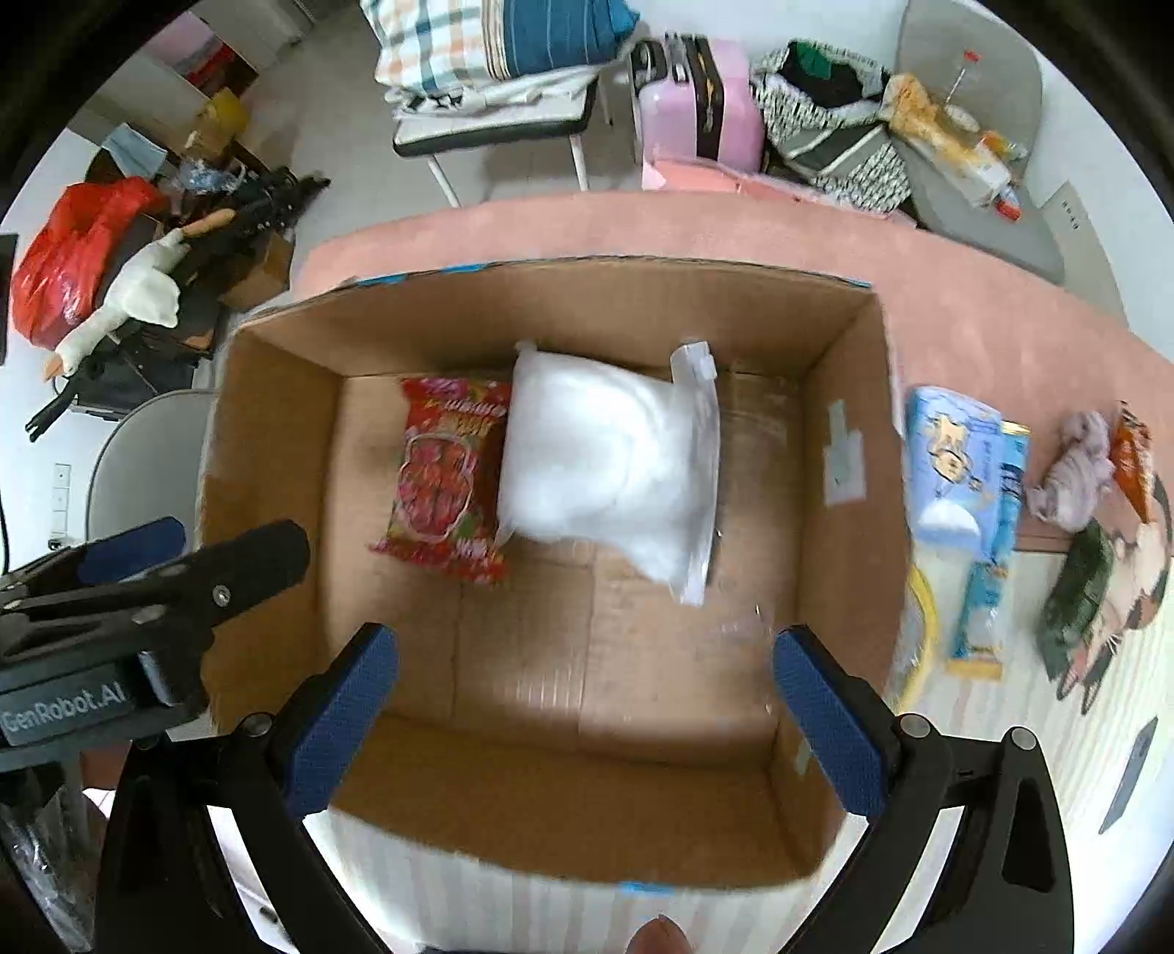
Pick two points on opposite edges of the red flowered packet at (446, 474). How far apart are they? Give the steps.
Physical span ≈ 11.1 cm
Opposite edges: (438, 568), (456, 377)
Span in pixels = sqrt((456 - 438)^2 + (568 - 377)^2) = 192 px
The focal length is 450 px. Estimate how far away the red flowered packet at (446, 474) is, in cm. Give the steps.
Distance = focal length * physical span / span in pixels = 450 * 11.1 / 192 = 26.0 cm
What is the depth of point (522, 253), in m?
0.289
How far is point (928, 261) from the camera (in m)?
0.232
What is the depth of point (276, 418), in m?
0.246
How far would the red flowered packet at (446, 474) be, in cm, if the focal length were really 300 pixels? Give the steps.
Distance = focal length * physical span / span in pixels = 300 * 11.1 / 192 = 17.3 cm
